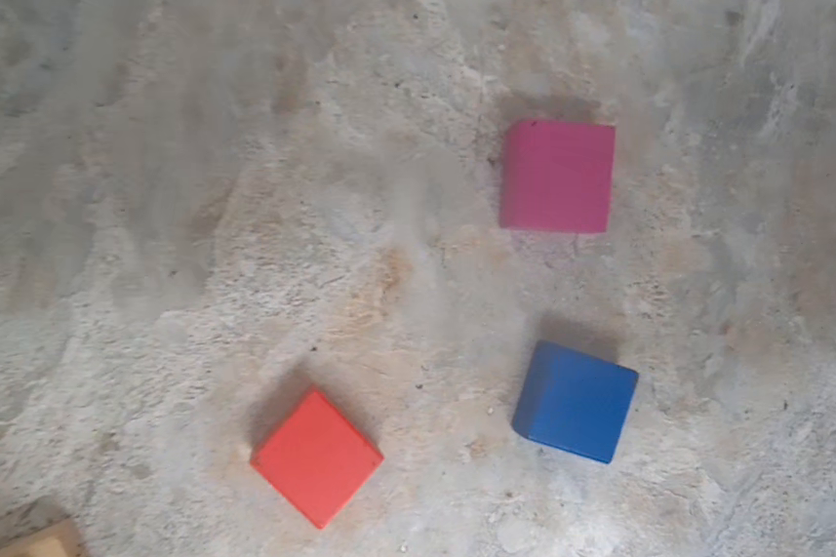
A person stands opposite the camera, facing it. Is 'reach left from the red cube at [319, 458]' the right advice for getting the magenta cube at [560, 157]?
yes
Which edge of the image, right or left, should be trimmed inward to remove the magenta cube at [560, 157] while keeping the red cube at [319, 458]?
right
